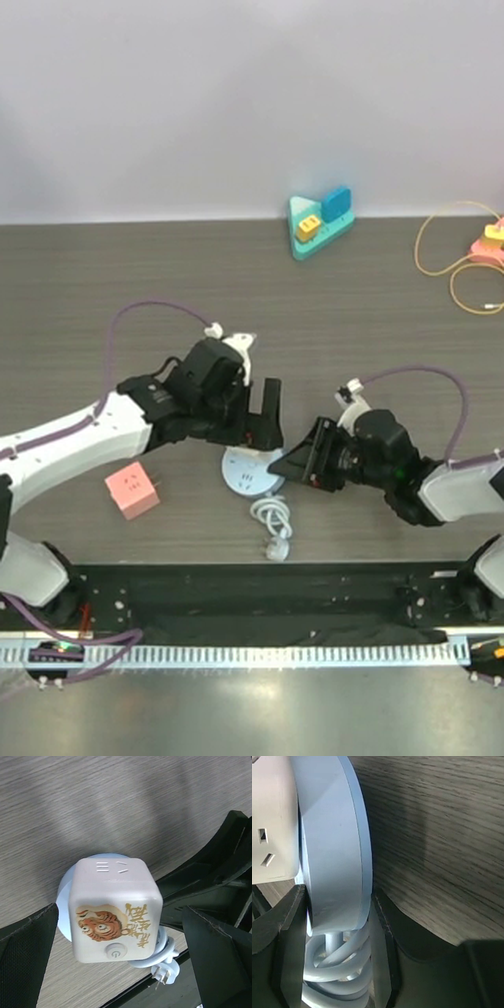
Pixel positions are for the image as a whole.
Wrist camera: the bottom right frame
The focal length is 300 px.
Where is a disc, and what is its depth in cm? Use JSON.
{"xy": [332, 836], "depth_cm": 12.3}
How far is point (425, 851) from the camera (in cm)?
14.5
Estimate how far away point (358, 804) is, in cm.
12.6
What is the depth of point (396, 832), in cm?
15.9
